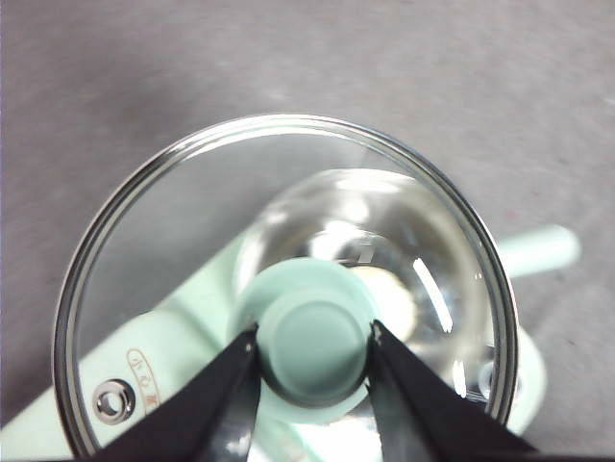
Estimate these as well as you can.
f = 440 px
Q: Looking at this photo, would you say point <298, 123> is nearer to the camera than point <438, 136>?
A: yes
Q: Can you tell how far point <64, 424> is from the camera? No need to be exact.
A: approximately 14 cm
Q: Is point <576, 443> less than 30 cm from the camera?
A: no
